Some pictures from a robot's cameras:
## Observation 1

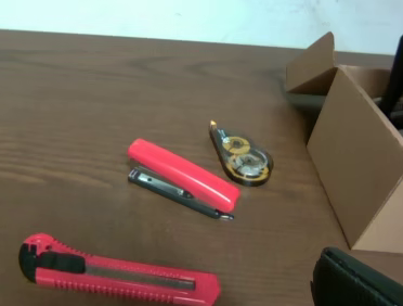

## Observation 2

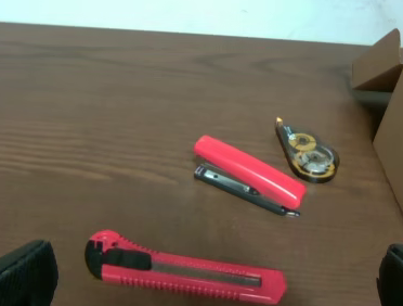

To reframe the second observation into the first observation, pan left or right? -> right
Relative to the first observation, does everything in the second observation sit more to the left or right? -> right
